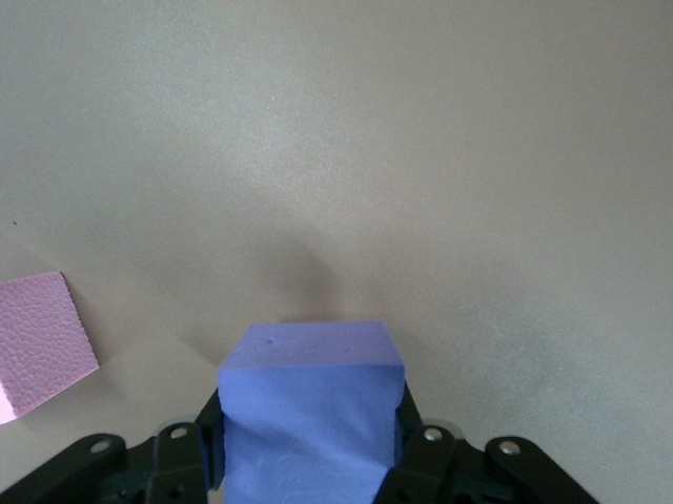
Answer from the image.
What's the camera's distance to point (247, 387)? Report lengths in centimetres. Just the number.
13.1
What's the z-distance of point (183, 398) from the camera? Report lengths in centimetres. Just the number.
23.4
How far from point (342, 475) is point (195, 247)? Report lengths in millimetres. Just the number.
144
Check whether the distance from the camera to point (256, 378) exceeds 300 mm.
no
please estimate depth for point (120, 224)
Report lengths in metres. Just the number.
0.225
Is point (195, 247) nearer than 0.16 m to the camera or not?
no
